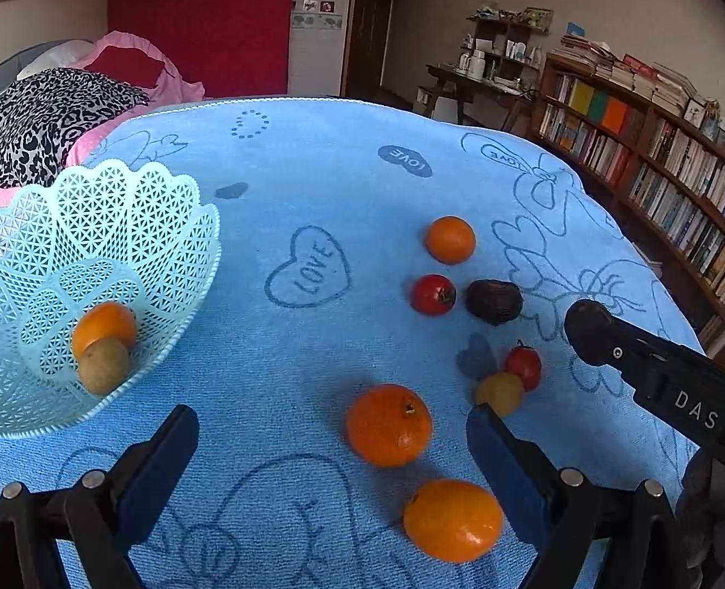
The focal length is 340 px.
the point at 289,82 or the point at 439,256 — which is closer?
the point at 439,256

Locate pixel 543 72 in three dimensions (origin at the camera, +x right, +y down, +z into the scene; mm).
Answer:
(1147, -1369, 1506)

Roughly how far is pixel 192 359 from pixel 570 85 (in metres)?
2.276

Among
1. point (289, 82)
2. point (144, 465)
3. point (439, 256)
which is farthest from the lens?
point (289, 82)

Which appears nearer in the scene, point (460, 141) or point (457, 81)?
point (460, 141)

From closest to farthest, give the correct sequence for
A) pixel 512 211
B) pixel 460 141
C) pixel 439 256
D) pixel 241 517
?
pixel 241 517
pixel 439 256
pixel 512 211
pixel 460 141

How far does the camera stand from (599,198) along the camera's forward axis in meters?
1.394

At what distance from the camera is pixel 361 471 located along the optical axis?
0.471 ft

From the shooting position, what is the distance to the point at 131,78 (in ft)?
3.692

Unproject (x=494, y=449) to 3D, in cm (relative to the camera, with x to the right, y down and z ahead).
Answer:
(4.2, 4.7, 9.0)

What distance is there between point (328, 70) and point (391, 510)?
376.7cm

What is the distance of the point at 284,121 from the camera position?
405 millimetres

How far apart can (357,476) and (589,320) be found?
0.473ft

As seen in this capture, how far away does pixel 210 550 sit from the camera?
0.101m

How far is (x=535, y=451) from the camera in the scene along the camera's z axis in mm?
79

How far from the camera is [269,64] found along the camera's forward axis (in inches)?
101.40

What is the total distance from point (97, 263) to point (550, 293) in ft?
1.221

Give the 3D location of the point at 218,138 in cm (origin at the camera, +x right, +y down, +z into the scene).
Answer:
(-17.4, -19.9, 35.8)

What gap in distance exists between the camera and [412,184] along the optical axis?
0.347m

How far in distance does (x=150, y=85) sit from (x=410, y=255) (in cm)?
182.3

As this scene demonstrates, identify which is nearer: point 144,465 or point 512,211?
point 144,465

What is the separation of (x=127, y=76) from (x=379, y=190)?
68.74 inches

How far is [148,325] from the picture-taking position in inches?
6.89
